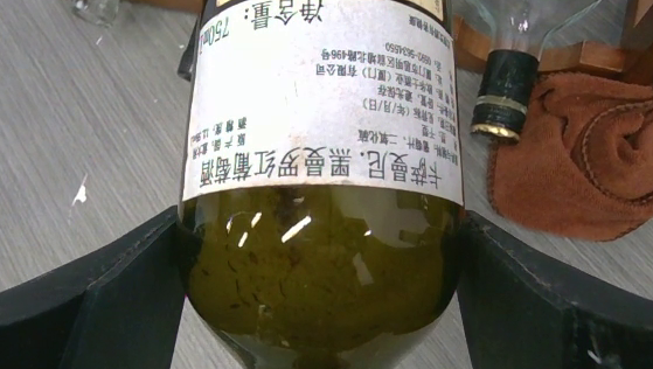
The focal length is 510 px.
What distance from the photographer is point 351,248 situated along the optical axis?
101 mm

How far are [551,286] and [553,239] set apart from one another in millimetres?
230

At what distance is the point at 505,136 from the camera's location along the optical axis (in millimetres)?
277

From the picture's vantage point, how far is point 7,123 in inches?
14.94

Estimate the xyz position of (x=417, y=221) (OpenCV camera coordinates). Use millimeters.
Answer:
(19, 8, 107)

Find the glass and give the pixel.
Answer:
(320, 282)

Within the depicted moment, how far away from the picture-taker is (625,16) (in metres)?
0.31

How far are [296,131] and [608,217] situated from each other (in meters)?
0.24

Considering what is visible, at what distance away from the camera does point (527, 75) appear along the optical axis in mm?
279

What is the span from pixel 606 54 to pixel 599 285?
9.28 inches

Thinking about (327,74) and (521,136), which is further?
(521,136)

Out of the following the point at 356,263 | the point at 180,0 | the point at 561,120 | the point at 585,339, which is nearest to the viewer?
the point at 585,339

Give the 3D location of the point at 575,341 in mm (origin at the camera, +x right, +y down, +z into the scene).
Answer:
(37, 23, 75)

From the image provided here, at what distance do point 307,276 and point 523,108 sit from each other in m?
0.22

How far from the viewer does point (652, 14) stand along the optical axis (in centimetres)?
24.2

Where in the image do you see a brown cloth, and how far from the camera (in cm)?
(601, 165), 27.1 cm

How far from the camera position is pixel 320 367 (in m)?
0.11

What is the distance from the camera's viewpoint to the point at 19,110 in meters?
0.38

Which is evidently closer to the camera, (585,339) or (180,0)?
(585,339)
